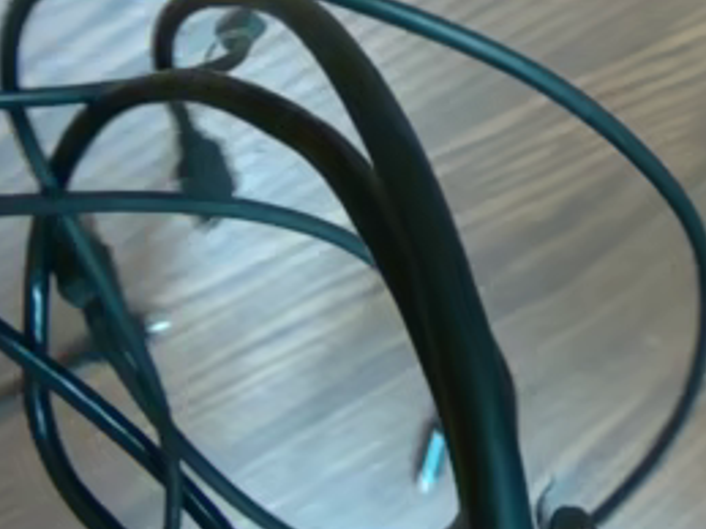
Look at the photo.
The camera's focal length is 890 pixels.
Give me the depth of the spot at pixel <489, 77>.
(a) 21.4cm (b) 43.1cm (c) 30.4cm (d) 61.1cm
(b)
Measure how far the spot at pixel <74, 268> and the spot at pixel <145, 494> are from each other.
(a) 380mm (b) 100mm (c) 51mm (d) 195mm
(b)
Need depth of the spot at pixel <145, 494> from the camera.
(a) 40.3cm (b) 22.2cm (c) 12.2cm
(a)
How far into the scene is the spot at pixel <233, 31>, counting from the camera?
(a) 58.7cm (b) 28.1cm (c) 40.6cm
(c)
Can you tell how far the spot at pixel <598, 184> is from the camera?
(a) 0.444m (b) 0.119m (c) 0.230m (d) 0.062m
(a)
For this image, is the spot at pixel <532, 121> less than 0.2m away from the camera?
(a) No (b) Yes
(a)
